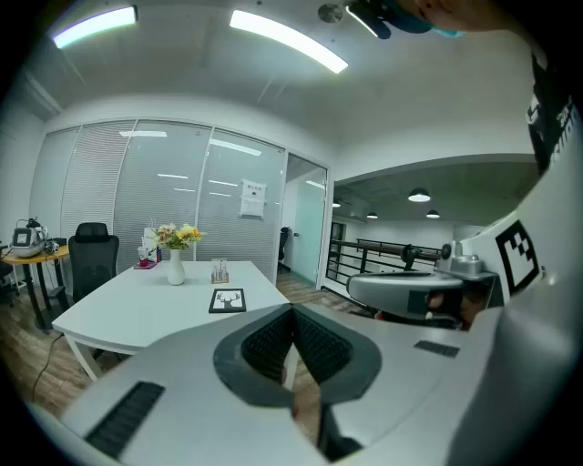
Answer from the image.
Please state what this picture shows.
The picture shows an office seen through a wide-angle camera above a gripper, with a white table holding a vase of flowers and a framed picture.
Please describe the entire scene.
A gripper with dark, textured fingers extends into an office with a wood-look floor and bright ceiling lights. A white table bearing a vase of flowers and a framed picture stands before a glass partition, with a black office chair beside it. On the right, a wide opening with a dark railing looks out onto an area with hanging lamps.
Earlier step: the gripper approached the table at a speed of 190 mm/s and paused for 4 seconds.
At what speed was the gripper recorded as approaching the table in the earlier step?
The recorded approach speed was 190 mm/s.
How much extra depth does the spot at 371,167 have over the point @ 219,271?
1.12 m
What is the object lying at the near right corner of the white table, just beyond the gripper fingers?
It is a framed picture of a dark antlered animal head on a white background.
